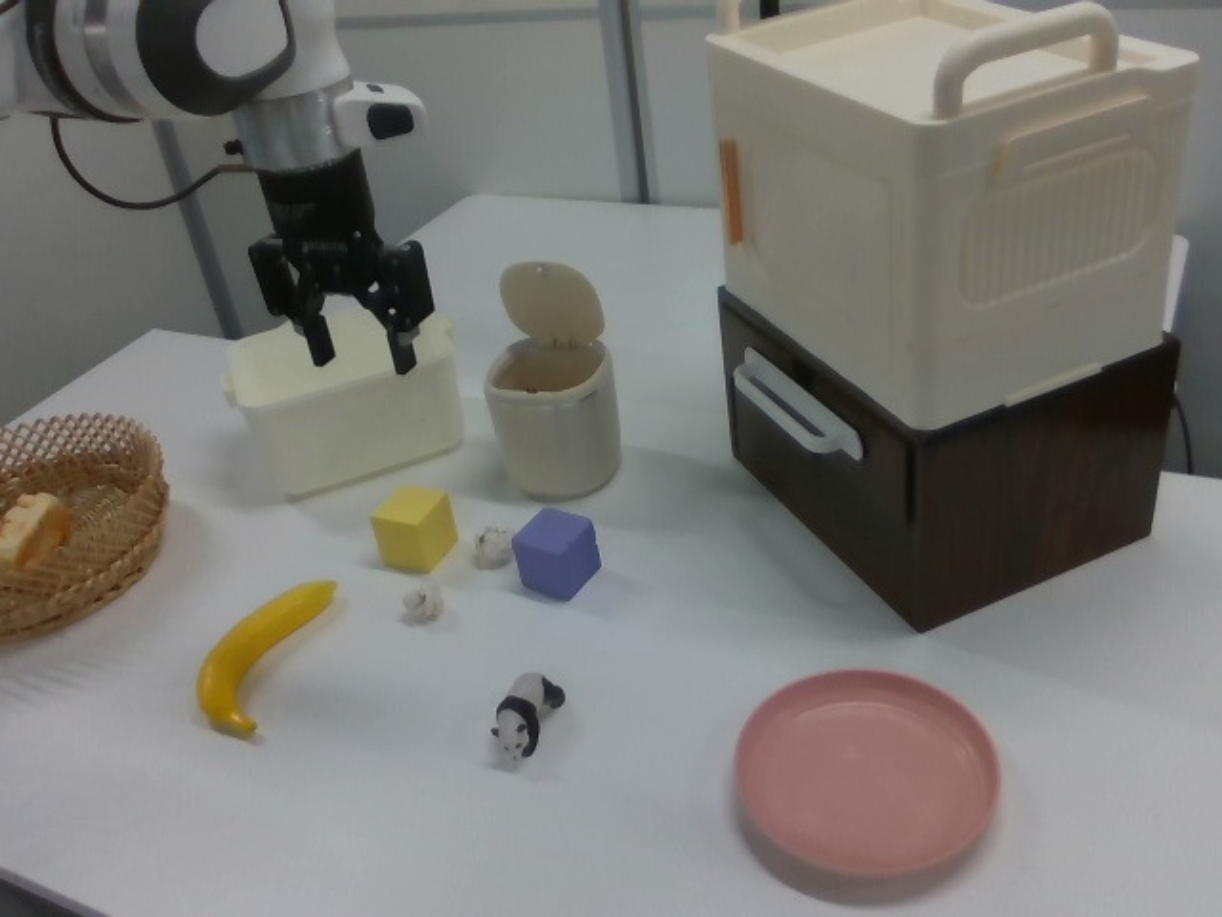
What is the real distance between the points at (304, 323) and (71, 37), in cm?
27.5
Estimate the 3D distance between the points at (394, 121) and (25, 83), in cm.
23.1
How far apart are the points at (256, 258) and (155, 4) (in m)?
0.251
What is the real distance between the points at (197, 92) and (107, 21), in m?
0.060
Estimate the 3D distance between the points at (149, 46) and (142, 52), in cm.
0.6
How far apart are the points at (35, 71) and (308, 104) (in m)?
0.165
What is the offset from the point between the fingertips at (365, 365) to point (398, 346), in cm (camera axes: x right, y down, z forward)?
3.3, -1.2, -3.7
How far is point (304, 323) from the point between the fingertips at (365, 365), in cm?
5.7
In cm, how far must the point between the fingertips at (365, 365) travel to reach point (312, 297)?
6.8
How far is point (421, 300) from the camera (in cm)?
87.5
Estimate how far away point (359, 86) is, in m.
0.818
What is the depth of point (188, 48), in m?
0.675
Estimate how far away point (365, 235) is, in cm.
84.5
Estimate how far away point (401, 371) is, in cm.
89.6
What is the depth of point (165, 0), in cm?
66.6
